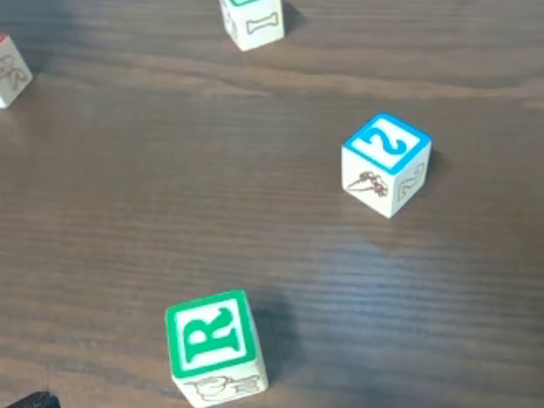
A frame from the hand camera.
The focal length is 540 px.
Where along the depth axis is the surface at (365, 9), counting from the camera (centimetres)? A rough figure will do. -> Approximately 36 cm.
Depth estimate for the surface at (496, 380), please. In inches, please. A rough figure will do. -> Roughly 8 in.
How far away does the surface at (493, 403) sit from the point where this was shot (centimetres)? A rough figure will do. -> Maybe 19 cm.
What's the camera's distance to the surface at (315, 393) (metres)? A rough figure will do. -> 0.20 m from the camera.
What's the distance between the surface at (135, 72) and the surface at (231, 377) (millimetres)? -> approx 217 mm
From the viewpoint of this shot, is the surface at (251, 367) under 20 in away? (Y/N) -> Y.
